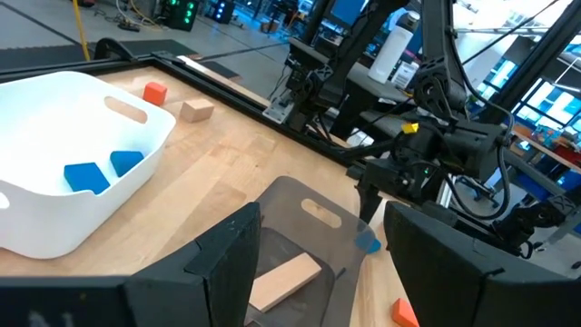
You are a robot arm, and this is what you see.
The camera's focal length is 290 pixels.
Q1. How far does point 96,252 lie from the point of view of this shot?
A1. Point 96,252 sits about 266 millimetres away.

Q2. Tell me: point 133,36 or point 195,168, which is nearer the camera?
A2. The closer one is point 195,168.

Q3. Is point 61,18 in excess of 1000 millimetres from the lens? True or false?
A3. true

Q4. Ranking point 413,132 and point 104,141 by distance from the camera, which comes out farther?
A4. It's point 413,132.

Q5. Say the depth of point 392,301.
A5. That's 393 millimetres.

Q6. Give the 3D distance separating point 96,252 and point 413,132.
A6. Looks like 422 millimetres.

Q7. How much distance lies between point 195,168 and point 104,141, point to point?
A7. The distance is about 120 millimetres.

